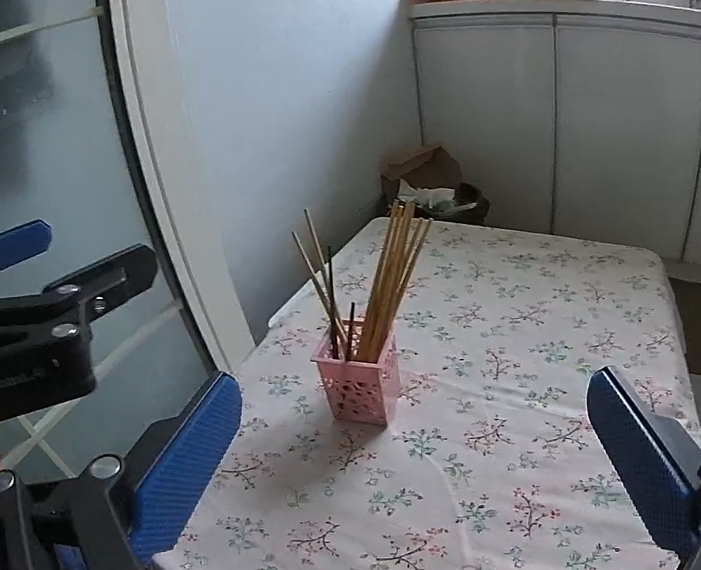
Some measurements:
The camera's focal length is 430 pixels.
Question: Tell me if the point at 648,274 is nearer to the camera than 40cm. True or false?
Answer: False.

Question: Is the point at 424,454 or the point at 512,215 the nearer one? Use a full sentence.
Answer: Looking at the point at 424,454 and the point at 512,215, what sits nearer the lens is the point at 424,454.

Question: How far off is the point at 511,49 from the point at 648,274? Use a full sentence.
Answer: Between the point at 648,274 and the point at 511,49, the distance is 67.9cm.

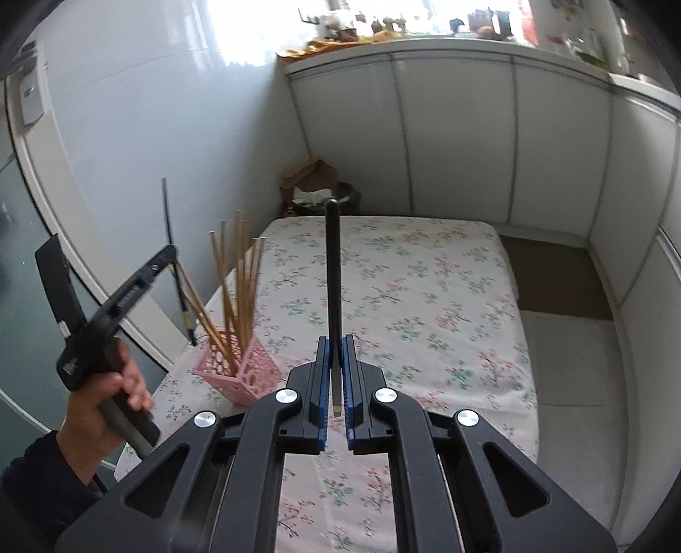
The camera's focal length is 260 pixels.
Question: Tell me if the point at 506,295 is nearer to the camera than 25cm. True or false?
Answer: False.

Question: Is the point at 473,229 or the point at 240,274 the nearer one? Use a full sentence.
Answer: Looking at the point at 473,229 and the point at 240,274, what sits nearer the lens is the point at 240,274.

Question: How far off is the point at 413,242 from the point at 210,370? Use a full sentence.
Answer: Between the point at 210,370 and the point at 413,242, the distance is 43.6cm.

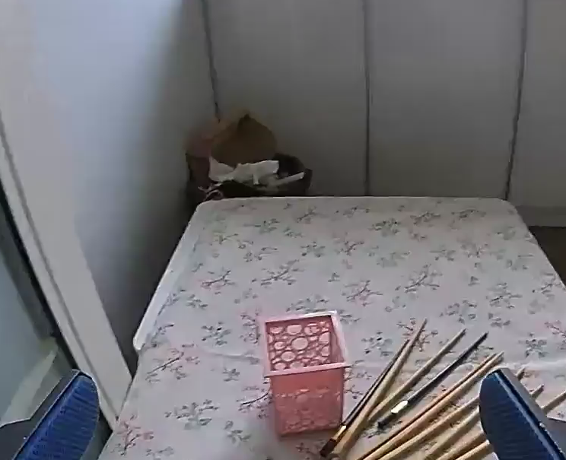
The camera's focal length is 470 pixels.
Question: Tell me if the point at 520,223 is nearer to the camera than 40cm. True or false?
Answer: False.

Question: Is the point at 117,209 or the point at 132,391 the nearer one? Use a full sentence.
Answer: Looking at the point at 117,209 and the point at 132,391, what sits nearer the lens is the point at 132,391.

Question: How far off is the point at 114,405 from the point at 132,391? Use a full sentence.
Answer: Between the point at 132,391 and the point at 114,405, the distance is 2.8cm.

